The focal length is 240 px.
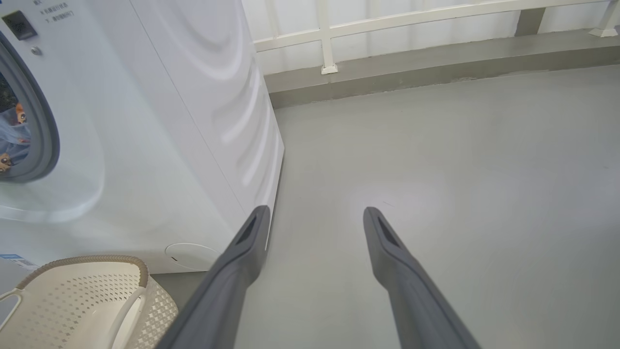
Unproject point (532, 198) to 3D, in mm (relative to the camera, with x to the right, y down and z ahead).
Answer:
(383, 44, 388)

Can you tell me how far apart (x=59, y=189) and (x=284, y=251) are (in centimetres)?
31.4

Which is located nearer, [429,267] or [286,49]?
[429,267]

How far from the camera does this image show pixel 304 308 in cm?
34.1

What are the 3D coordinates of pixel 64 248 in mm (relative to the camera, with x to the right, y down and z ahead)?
(-371, 116, 340)

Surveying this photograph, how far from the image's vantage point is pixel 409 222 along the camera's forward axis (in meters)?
0.40

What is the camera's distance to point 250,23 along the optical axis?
66.4cm

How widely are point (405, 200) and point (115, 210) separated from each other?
44.0cm

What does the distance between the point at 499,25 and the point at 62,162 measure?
1088 mm

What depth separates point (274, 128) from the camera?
52.2cm

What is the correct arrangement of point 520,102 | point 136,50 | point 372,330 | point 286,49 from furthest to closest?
point 286,49, point 520,102, point 372,330, point 136,50

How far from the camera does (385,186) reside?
465 millimetres

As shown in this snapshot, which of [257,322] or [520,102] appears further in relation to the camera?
[520,102]

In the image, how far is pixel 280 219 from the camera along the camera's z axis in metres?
0.46

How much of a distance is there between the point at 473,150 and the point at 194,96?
1.723 ft

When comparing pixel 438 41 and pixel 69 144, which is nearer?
pixel 69 144

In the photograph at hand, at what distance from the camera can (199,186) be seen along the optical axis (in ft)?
0.81

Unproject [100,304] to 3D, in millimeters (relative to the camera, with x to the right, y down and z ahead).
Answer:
(-348, 220, 377)

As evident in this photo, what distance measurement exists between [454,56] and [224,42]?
2.213ft

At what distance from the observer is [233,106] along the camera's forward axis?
13.02 inches

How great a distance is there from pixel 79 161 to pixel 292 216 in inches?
12.49

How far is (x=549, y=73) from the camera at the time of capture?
625mm

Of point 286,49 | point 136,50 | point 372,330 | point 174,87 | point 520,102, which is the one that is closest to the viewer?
point 136,50
